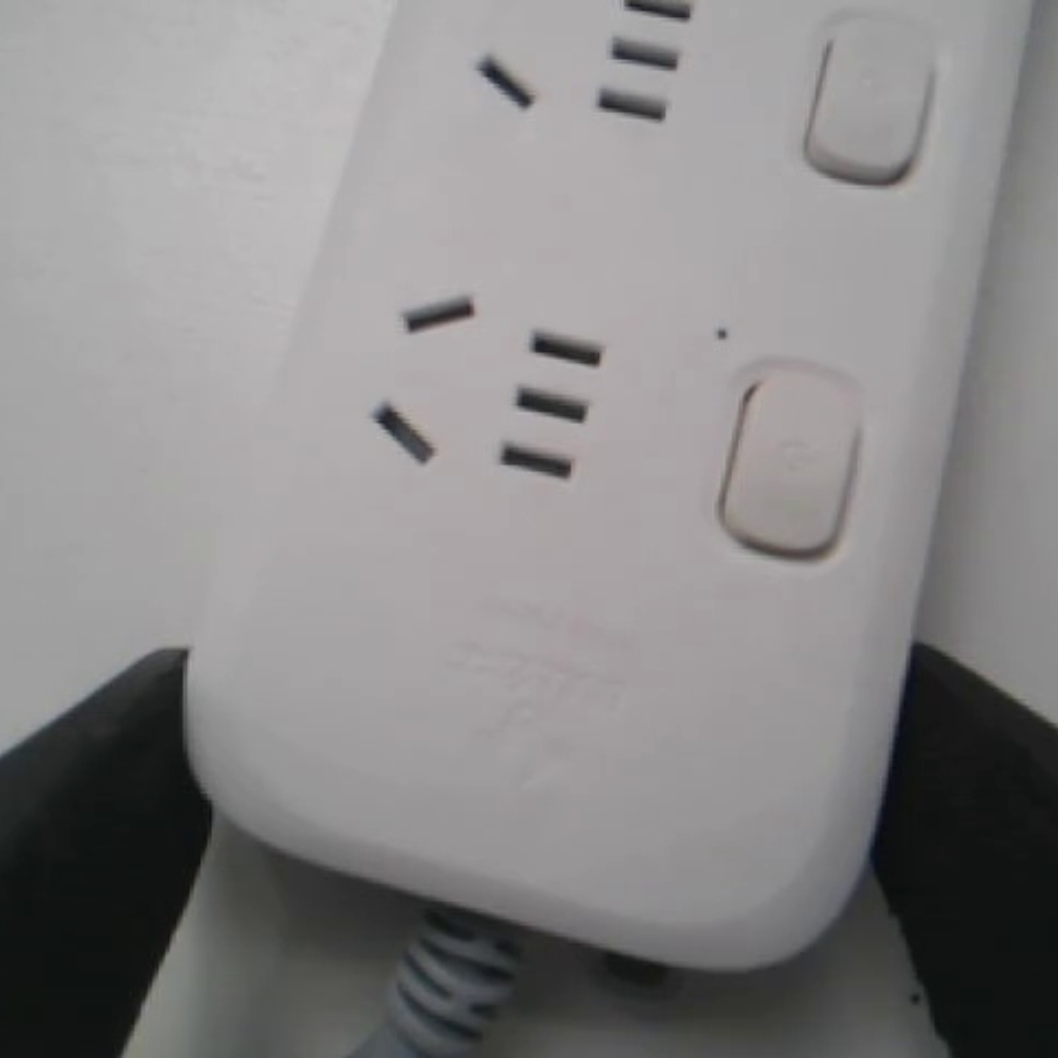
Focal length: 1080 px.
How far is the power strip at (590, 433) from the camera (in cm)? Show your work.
True size ≈ 7.0 cm
Opposite edges: (280, 375), (938, 499)
Size in the image = √((938 − 280)² + (499 − 375)²) = 670 px
Distance = focal length × true size / size in the image = 1080 × 7.0 / 670 = 11.3 cm
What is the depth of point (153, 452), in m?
0.142
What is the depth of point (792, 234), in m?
0.117
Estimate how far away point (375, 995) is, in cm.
12.8
